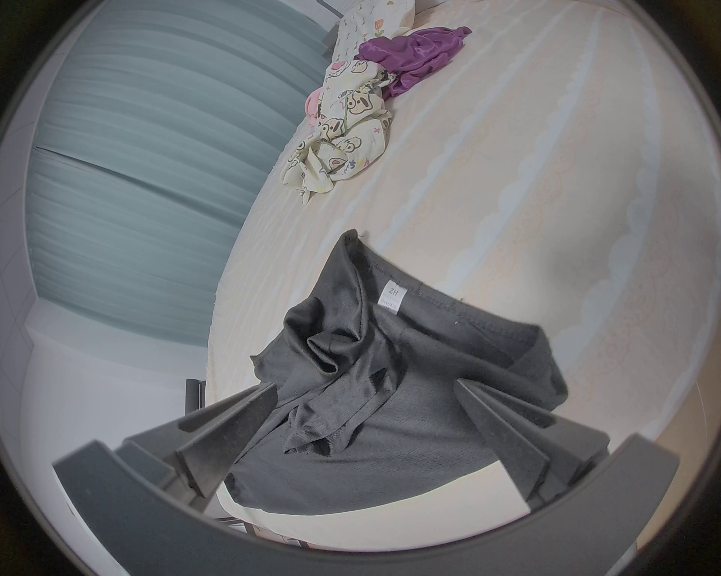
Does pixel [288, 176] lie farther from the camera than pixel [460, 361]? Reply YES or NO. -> YES
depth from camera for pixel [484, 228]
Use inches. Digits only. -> 4.4
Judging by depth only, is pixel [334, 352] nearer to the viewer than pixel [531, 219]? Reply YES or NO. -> NO
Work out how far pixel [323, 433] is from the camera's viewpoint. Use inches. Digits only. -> 5.4
